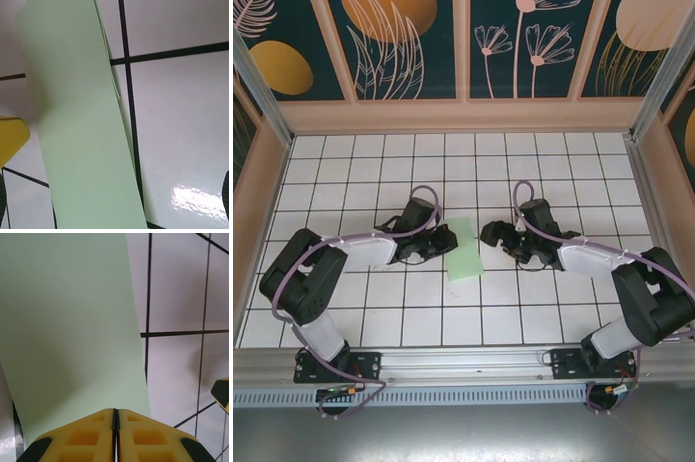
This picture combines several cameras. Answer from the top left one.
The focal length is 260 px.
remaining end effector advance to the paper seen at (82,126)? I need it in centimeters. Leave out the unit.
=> 9.1
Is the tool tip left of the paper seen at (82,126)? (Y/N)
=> N.
